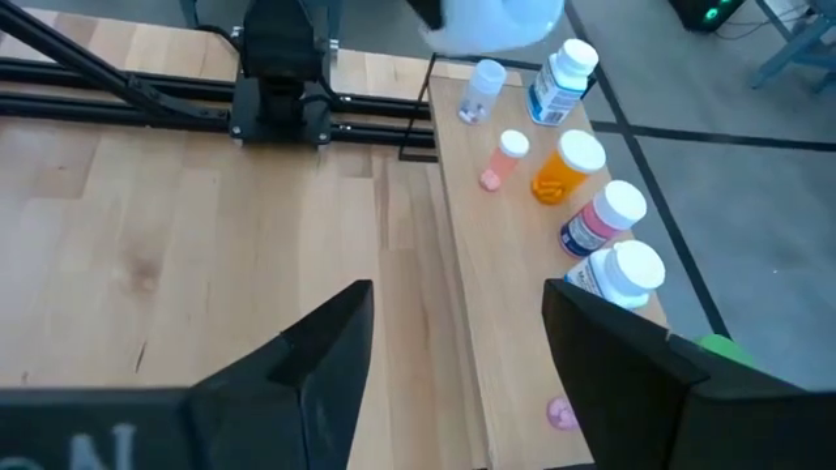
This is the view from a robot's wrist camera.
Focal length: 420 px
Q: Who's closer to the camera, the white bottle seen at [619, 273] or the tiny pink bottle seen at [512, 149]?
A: The white bottle
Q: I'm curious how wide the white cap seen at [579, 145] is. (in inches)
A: Roughly 1.8 in
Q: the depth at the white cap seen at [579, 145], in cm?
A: Roughly 37.8 cm
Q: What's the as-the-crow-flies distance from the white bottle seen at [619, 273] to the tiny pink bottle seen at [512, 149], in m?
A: Roughly 0.136 m
